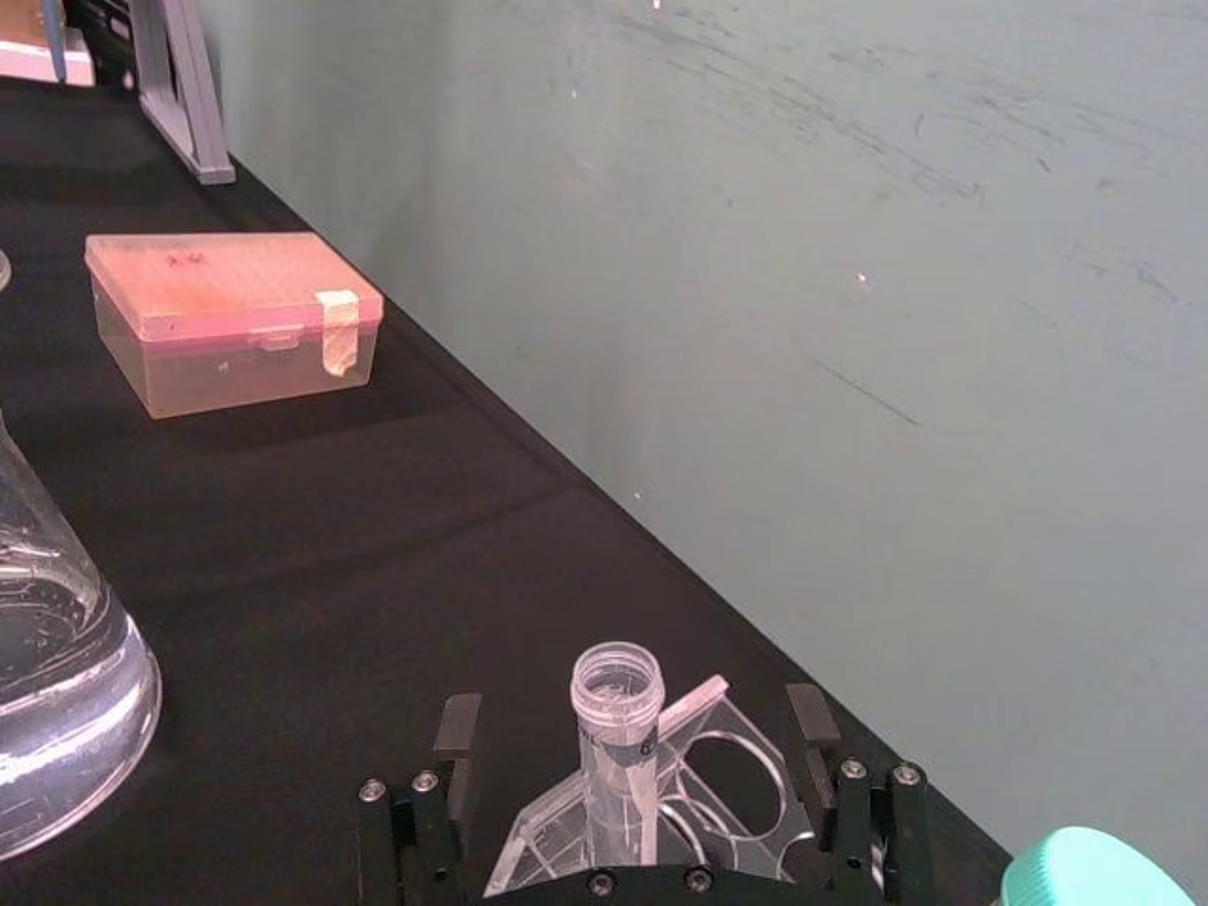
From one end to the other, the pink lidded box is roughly 13.7 centimetres.
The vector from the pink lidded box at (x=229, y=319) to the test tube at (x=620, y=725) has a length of 28.5 centimetres.
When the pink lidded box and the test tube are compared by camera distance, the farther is the pink lidded box.
